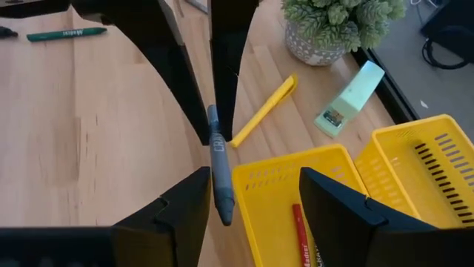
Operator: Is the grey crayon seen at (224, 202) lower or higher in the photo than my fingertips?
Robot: The grey crayon seen at (224, 202) is lower in the photo.
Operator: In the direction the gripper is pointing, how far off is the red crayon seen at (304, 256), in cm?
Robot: Estimated 7.4 cm.
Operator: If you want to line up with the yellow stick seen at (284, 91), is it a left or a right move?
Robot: Hmm, right.
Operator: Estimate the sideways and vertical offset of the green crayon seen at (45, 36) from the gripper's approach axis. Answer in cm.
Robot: The in-plane displacement from the gripper axis to the green crayon seen at (45, 36) amounts to 24.5 cm left and 6.6 cm up.
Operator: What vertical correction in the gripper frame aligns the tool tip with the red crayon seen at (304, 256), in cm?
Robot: The gripper's vertical error to the red crayon seen at (304, 256), expressed in its own frame, is 12.9 cm down.
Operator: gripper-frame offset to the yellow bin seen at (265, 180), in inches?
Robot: In the gripper's frame, the offset from the fingertips to the yellow bin seen at (265, 180) is 0.7 in right, 2.8 in down and 4.4 in forward.
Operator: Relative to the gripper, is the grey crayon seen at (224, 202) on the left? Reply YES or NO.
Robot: YES
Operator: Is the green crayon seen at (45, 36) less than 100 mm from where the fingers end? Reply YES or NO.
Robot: NO
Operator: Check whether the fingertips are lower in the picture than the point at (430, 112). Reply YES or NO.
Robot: YES.
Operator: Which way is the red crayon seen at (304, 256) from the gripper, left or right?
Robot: Right, I think.
